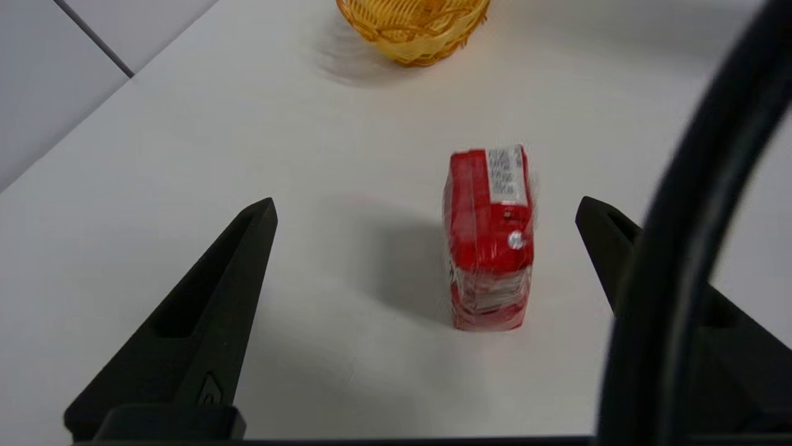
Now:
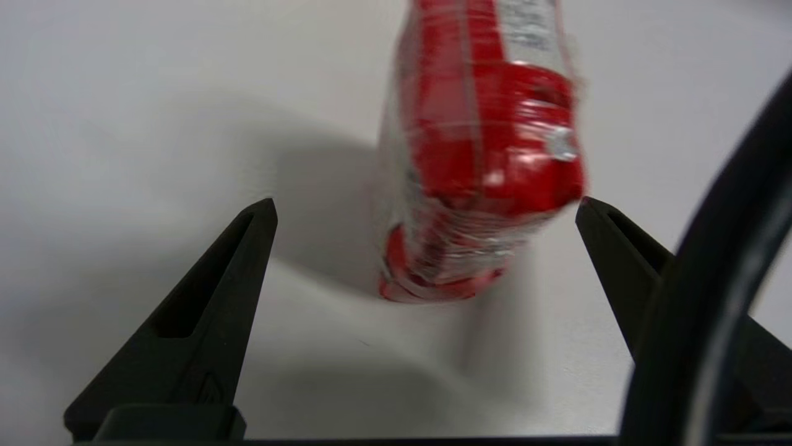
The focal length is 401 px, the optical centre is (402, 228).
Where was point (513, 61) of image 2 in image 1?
[495, 201]
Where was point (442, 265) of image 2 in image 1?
[476, 301]
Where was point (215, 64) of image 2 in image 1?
[345, 181]
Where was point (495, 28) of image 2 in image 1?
[486, 185]
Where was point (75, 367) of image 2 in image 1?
[278, 369]
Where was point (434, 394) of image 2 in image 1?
[492, 393]
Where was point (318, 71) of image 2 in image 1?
[409, 179]
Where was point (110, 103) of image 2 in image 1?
[287, 212]
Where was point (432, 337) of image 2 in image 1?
[490, 354]
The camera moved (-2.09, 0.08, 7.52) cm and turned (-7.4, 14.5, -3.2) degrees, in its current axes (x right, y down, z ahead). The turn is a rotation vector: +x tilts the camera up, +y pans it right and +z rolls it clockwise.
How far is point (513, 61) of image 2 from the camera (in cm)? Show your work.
In image 1: (495, 201)
Lens distortion: small
Without the rotation = (495, 201) rotated by (7.4, -14.5, 3.2) degrees = (395, 152)
Shift in x = 395 − 513 = -118 px
Pixels from centre = 395 − 402 = -7 px
Depth = (focal length × move right − pixels from centre × move ahead) ÷ shift = (401 × (-2.09) − (-7) × 7.52) ÷ (-118) = (-838.09 − (-52.64)) ÷ (-118) = -785.45 ÷ (-118) = 6.7 cm
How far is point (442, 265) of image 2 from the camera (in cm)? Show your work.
In image 1: (476, 301)
Lens distortion: small
Without the rotation = (476, 301) rotated by (7.4, -14.5, 3.2) degrees = (371, 249)
Shift in x = 371 − 442 = -71 px
Pixels from centre = 371 − 402 = -31 px
Depth = (focal length × move right − pixels from centre × move ahead) ÷ shift = (401 × (-2.09) − (-31) × 7.52) ÷ (-71) = (-838.09 − (-233.12)) ÷ (-71) = -604.97 ÷ (-71) = 8.5 cm
